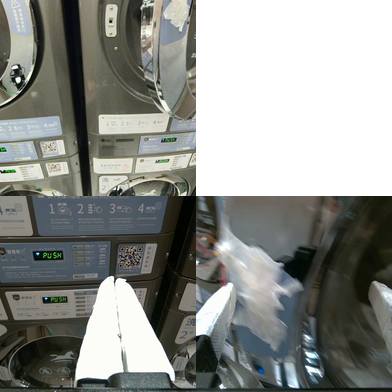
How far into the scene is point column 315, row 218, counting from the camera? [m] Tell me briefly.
The estimated depth of point column 315, row 218 from the camera is 0.327 m.
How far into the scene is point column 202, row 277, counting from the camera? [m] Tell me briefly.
The estimated depth of point column 202, row 277 from the camera is 0.642 m.
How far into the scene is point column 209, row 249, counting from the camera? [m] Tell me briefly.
The estimated depth of point column 209, row 249 from the camera is 0.554 m.
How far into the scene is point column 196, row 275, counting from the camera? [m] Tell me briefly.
The estimated depth of point column 196, row 275 from the camera is 0.663 m.
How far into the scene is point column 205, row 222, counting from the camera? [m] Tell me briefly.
The estimated depth of point column 205, row 222 from the camera is 0.512 m.
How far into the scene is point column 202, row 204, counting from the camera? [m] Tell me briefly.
The estimated depth of point column 202, row 204 from the camera is 0.482 m.
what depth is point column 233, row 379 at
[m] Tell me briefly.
The camera sees point column 233, row 379 at a depth of 0.955 m.
